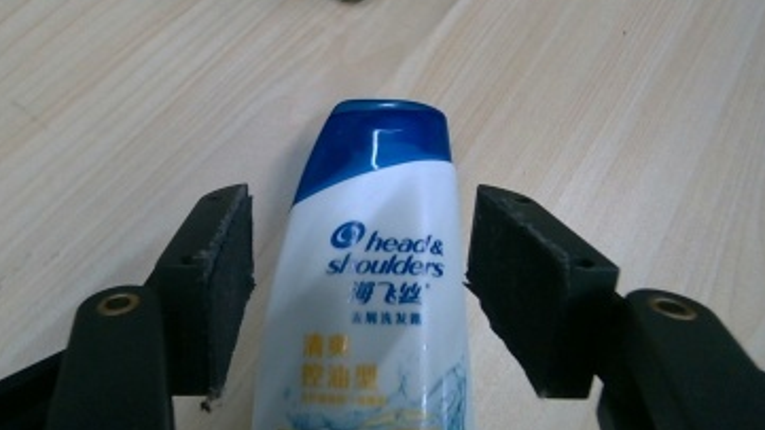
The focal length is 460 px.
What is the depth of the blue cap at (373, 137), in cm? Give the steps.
Actual size ≈ 4.5 cm
Edge pixels: (313, 154), (444, 119)
Size in pixels = √((444 - 313)² + (154 - 119)²) = 136 px
Depth = focal length × actual size / size in pixels = 460 × 4.5 / 136 = 15.2 cm
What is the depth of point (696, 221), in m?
0.183
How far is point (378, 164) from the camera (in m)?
0.140
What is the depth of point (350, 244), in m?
0.129
